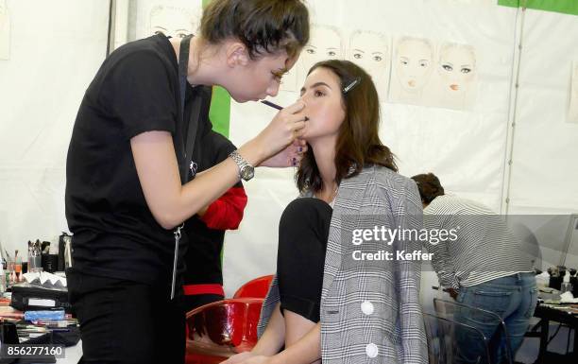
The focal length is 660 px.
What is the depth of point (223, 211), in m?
2.20
